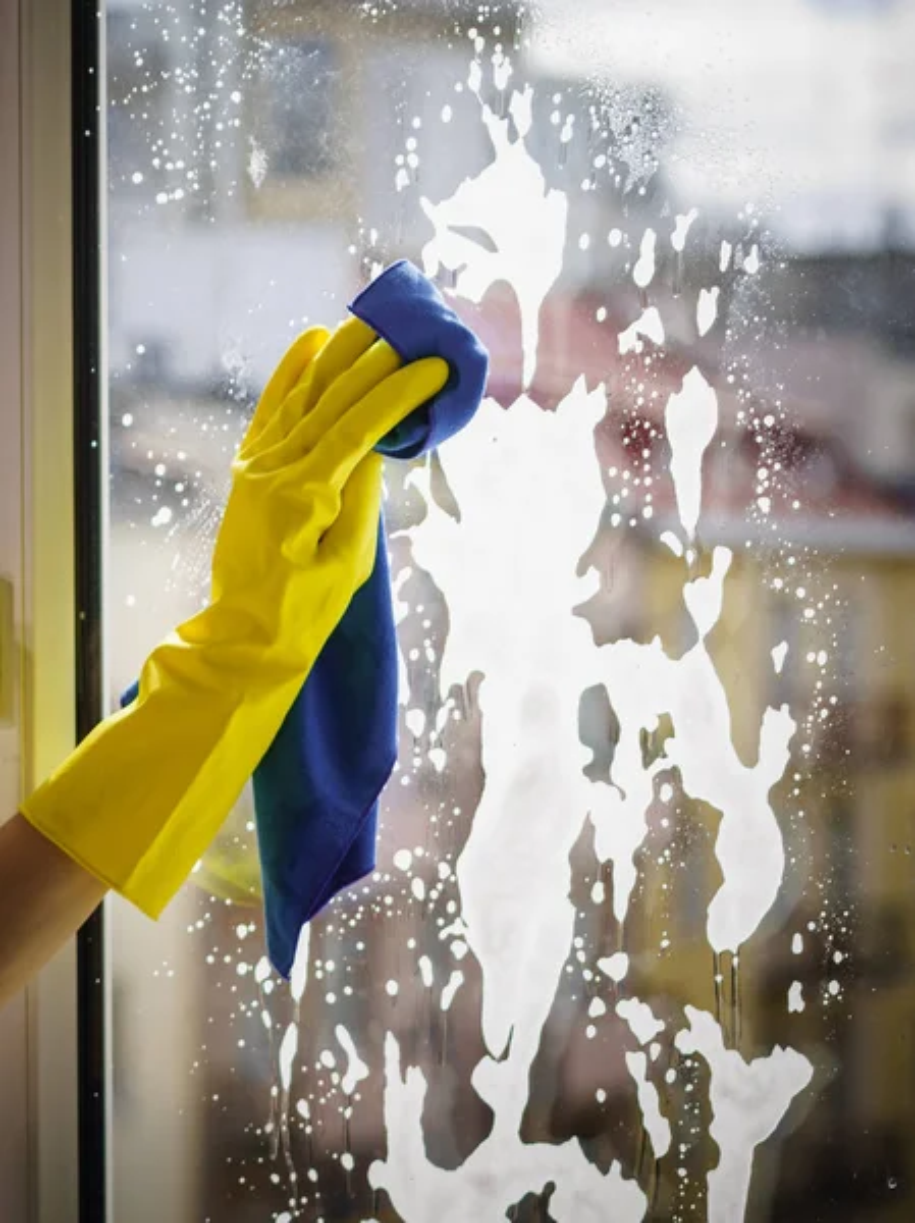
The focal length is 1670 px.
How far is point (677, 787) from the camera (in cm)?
87.6
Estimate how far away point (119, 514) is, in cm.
88.4
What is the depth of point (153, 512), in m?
0.881
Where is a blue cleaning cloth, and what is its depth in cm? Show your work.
Location: (355, 659)
Endpoints: (282, 971), (428, 280)
Size in pixels = √((428 − 282)² + (971 − 280)²) = 706 px
Physical size ≈ 33.0 cm
Distance from the camera = focal length × physical size / size in pixels = 1670 × 33.0 / 706 = 78.1 cm
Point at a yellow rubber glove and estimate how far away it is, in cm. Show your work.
Location: (243, 624)
Endpoints: (104, 881), (386, 347)
Size in pixels = √((386 − 104)² + (881 − 347)²) = 604 px
Physical size ≈ 26.6 cm
Distance from the camera = focal length × physical size / size in pixels = 1670 × 26.6 / 604 = 73.5 cm
